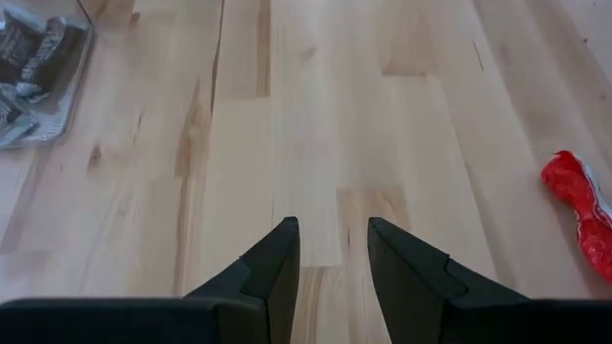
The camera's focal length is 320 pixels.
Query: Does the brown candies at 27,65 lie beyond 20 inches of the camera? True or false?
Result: False.
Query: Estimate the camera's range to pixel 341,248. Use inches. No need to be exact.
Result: 8
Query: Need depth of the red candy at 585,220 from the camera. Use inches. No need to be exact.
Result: 7
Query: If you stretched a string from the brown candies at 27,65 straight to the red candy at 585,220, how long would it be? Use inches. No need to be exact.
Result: 16
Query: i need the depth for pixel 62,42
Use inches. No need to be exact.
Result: 11
